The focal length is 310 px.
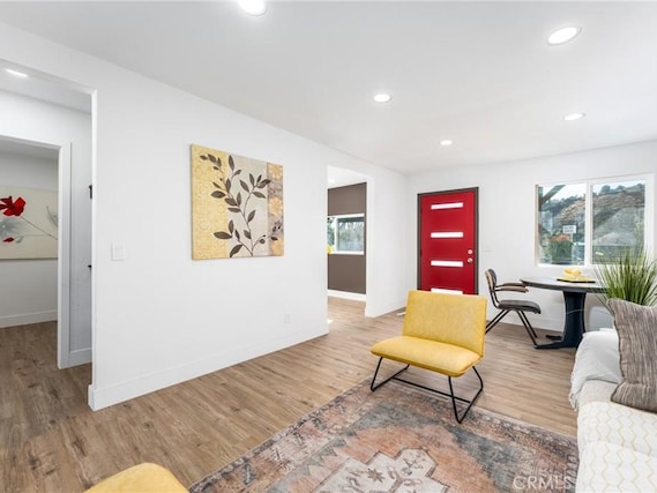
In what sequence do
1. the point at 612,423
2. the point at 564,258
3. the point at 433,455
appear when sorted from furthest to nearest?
the point at 564,258 > the point at 433,455 > the point at 612,423

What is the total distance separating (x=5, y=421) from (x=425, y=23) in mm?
3725

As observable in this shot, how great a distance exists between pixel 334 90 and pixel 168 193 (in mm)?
1658

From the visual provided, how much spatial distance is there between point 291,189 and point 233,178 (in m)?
0.78

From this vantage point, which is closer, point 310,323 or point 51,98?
point 51,98

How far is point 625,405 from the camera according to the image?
1.32 metres

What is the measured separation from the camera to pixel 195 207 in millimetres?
2831

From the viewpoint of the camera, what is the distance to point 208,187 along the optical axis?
115 inches

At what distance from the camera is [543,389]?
2576mm

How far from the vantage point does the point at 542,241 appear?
4.51 meters

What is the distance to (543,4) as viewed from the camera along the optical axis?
1.63 meters

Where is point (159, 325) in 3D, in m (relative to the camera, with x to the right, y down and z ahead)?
(-1.40, 0.66, 2.65)

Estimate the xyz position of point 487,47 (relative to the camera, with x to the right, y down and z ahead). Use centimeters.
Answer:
(104, -130, 201)

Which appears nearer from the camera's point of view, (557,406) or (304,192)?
(557,406)

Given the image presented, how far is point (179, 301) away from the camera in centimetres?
277

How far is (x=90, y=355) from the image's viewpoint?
3.29 metres

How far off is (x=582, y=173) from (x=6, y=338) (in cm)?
777

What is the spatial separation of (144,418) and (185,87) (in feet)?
8.50

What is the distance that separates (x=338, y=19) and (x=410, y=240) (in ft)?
14.5

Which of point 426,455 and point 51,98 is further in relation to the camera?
point 51,98

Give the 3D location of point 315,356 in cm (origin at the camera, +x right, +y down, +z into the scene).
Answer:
(-14, 119, 339)

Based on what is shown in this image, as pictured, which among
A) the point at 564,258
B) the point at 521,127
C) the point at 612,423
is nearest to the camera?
the point at 612,423

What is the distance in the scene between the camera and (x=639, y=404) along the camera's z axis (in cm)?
130
